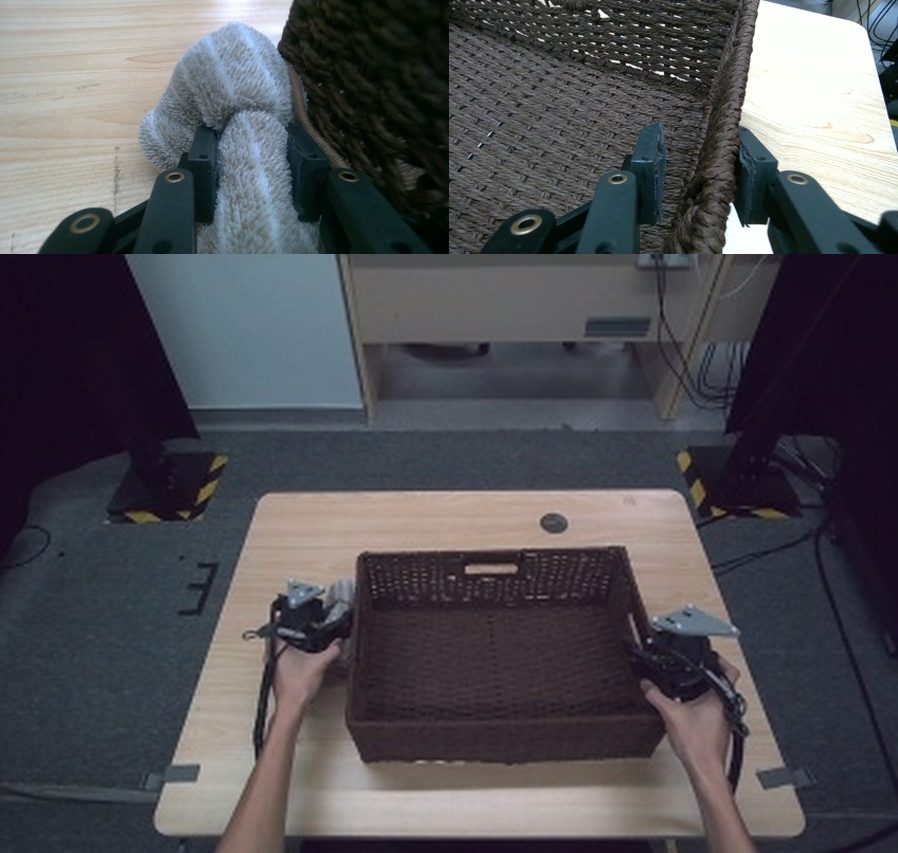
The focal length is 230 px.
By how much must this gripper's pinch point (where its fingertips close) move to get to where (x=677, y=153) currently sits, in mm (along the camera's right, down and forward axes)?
(-4, 15, 97)

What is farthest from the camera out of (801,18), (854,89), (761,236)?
(801,18)

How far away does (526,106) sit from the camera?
23.4 centimetres

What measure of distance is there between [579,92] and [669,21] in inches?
4.69

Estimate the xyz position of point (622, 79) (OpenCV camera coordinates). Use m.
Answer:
(-0.056, -0.054, 0.259)

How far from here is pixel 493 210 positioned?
6.93 inches

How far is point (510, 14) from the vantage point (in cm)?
26.2

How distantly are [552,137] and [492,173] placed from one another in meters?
0.054

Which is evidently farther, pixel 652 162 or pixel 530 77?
pixel 530 77

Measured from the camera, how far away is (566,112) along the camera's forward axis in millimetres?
231

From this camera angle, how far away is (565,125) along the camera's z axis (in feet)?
0.729

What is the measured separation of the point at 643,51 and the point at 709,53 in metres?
0.070

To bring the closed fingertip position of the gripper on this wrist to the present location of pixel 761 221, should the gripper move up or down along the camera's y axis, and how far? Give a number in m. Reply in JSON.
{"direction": "down", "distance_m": 0.025}

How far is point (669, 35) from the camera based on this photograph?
0.734ft

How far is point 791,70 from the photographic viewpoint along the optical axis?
296mm

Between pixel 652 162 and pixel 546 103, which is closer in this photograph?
pixel 652 162

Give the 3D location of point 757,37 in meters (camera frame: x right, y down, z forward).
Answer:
(0.125, -0.132, 0.335)

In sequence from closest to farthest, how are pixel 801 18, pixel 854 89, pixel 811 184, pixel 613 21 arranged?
pixel 811 184, pixel 613 21, pixel 854 89, pixel 801 18

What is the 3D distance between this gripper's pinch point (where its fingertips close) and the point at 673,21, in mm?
147

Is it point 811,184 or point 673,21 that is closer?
point 811,184

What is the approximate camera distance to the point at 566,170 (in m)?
0.198

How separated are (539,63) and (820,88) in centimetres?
33.6

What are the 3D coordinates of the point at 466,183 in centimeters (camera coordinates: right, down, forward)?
(-16.8, 4.6, 18.7)

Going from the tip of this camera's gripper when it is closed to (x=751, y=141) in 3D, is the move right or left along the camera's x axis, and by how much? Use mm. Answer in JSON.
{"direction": "right", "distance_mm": 21}

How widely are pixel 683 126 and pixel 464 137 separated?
0.670 ft

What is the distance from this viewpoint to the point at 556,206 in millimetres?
181

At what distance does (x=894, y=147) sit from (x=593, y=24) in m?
0.335
